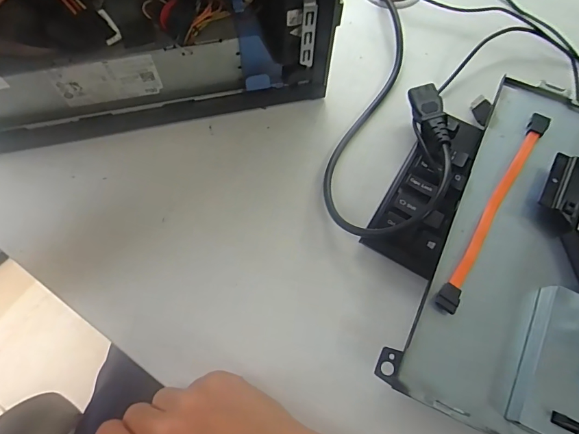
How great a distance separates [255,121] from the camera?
0.359 metres

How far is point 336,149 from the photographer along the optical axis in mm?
344

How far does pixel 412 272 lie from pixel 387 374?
7.5cm

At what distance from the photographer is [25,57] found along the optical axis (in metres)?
0.288

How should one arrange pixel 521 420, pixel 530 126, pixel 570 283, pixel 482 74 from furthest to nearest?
pixel 482 74
pixel 530 126
pixel 570 283
pixel 521 420

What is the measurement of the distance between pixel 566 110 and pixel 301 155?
0.219 metres

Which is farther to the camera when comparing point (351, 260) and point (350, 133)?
point (350, 133)

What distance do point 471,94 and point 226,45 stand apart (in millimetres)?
233

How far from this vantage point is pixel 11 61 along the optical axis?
0.289m

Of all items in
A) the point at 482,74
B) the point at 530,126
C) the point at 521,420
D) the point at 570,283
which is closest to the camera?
the point at 521,420

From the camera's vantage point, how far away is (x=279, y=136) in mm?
354

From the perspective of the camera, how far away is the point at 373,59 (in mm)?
386

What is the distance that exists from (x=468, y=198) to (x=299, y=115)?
0.163 meters

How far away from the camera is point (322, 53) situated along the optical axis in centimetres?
32.0

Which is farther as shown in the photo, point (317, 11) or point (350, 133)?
point (350, 133)

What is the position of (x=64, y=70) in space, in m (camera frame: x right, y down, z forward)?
(-0.168, -0.109, 0.294)

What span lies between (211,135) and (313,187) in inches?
4.16

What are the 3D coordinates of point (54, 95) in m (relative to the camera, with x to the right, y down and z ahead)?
(-0.187, -0.097, 0.313)

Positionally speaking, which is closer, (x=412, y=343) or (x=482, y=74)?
(x=412, y=343)

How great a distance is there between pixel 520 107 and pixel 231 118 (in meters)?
0.245

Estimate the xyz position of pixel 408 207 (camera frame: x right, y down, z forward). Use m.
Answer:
(0.091, -0.008, 0.301)

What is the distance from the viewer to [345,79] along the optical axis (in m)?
0.378

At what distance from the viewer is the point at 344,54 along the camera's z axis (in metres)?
0.390
